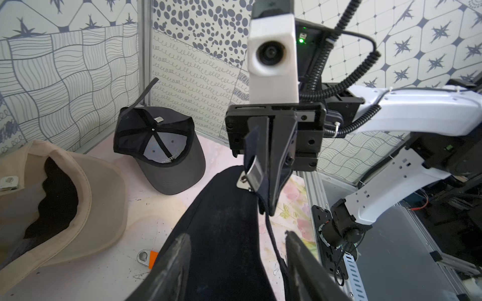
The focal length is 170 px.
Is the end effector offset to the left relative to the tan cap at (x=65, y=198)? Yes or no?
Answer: no
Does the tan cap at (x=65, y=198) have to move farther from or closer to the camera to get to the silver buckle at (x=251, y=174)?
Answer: closer
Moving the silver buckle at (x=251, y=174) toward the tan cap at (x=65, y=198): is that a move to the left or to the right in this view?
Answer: left
